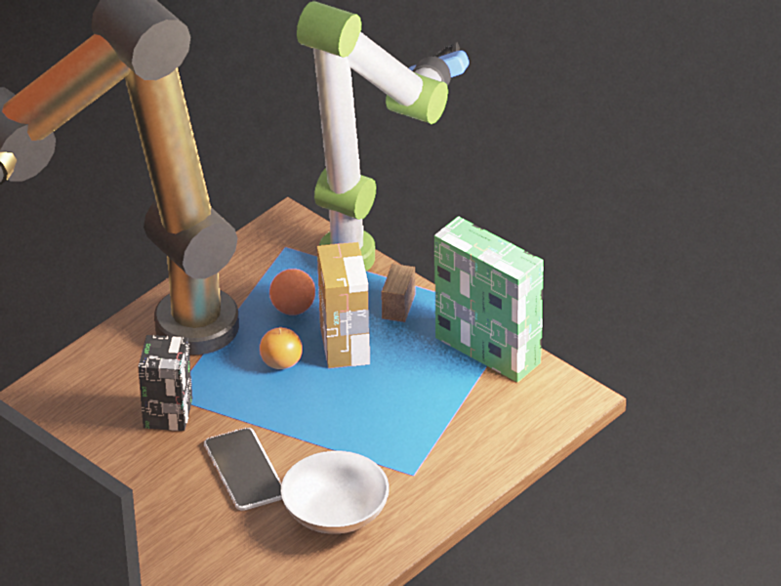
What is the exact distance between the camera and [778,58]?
6.885 metres

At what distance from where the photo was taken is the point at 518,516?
5.923 meters

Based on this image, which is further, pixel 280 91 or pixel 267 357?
pixel 280 91

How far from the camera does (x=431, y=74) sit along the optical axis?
5.376 metres

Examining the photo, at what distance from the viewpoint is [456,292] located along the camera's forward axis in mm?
5242

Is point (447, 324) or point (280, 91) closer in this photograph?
point (447, 324)

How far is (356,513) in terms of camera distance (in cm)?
505.0

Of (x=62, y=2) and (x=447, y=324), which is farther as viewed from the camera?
(x=62, y=2)

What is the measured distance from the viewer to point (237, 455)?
5140 millimetres

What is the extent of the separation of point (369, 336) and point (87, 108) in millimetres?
1616

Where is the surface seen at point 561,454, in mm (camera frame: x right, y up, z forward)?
(257, -242, 5163)

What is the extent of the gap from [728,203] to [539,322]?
1394 millimetres

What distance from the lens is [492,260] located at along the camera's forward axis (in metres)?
5.157

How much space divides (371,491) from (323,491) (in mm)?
73

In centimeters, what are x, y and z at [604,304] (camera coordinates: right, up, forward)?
(39.4, -2.1, 633.4)

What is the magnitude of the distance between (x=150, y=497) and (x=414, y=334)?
527 mm

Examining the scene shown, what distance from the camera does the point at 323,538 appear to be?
5018 mm
